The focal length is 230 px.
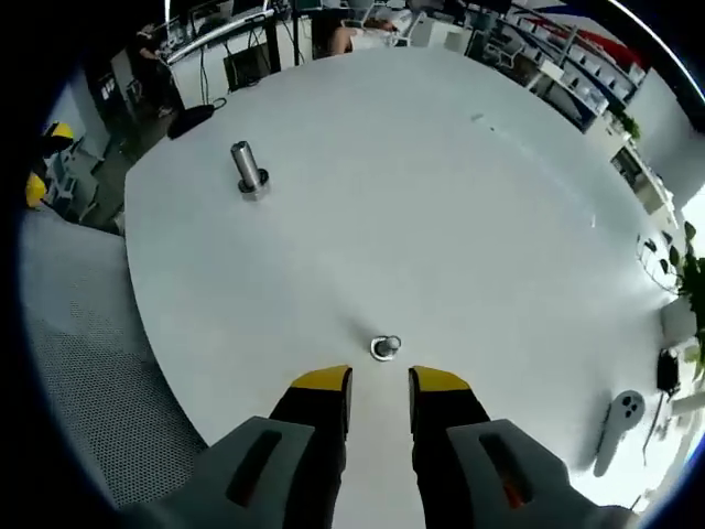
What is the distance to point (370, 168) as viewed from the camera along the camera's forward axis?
253mm

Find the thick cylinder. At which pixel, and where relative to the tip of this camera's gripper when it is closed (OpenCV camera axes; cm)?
[249,169], offset (-12.9, -14.9, 6.4)

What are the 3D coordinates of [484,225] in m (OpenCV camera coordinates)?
(0.126, -0.044, 0.233)

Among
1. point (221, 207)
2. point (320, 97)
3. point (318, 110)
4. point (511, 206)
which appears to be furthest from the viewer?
point (320, 97)

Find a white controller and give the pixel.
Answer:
[622, 413]

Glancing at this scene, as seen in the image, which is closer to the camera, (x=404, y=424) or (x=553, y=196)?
(x=404, y=424)

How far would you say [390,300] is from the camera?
193 mm

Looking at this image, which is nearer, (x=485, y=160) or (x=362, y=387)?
(x=362, y=387)

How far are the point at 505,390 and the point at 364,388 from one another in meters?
0.129

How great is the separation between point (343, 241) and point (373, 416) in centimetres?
15.2

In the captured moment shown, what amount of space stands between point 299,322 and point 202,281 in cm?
11.1

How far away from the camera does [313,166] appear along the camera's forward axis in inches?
9.79

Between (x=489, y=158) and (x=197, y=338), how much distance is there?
1.387ft

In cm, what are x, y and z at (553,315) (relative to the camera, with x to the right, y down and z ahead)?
(20.4, 5.6, 19.6)

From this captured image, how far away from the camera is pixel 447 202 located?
0.791 feet

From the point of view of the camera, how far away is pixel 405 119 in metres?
0.305

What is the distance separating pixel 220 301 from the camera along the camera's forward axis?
0.180 meters

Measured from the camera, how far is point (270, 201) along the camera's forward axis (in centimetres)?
22.6

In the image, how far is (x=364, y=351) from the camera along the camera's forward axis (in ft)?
0.573
